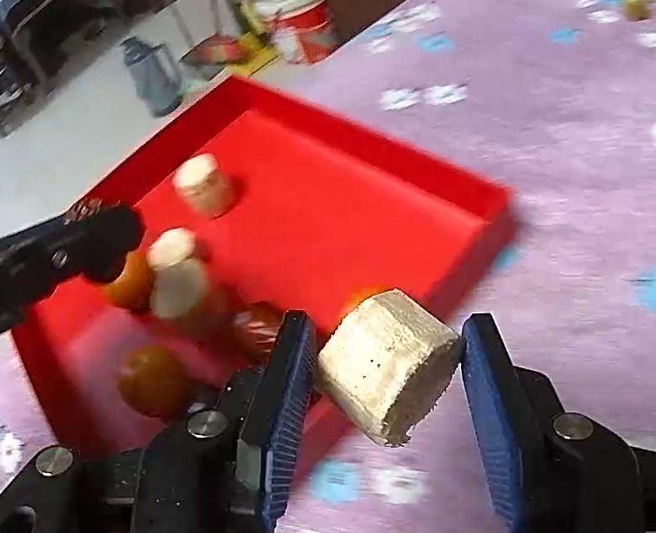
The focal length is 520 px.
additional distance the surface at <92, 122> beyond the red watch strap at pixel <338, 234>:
not visible
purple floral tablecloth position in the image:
<644, 200>
